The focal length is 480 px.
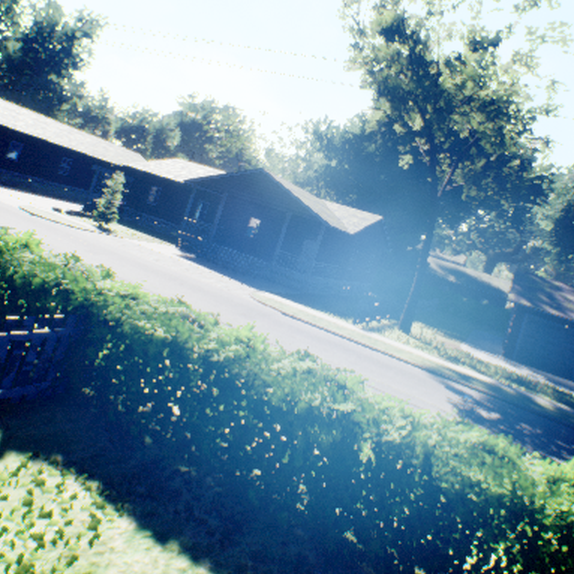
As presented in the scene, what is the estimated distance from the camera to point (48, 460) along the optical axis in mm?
6394

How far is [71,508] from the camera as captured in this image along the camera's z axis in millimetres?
5707

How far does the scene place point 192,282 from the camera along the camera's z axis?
21.5m

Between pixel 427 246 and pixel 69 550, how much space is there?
78.0 ft

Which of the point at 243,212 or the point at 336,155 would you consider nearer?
the point at 243,212

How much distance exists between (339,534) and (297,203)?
83.5 feet

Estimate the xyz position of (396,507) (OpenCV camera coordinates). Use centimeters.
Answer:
(122, 233, 557)

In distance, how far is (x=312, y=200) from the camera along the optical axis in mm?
34229

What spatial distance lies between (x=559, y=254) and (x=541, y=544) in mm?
63973

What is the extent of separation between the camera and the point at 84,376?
8.24m

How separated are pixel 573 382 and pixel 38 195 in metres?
40.3

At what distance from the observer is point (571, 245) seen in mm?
61801

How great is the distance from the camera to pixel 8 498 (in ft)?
18.3

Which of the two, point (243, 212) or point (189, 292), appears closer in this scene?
point (189, 292)

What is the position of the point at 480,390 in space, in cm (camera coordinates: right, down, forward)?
(701, 361, 1750)

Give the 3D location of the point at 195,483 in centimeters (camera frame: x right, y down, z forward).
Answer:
(-114, 245, 681)

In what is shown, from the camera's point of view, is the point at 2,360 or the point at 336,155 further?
the point at 336,155

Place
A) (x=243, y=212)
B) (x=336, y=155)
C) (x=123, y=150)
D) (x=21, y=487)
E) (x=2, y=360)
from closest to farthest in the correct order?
(x=21, y=487) → (x=2, y=360) → (x=243, y=212) → (x=336, y=155) → (x=123, y=150)

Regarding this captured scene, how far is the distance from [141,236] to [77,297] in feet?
87.4

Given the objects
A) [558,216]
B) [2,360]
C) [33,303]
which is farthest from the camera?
[558,216]

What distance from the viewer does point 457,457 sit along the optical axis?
5.62 metres

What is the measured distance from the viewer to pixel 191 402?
682cm

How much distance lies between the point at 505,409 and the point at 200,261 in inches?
764
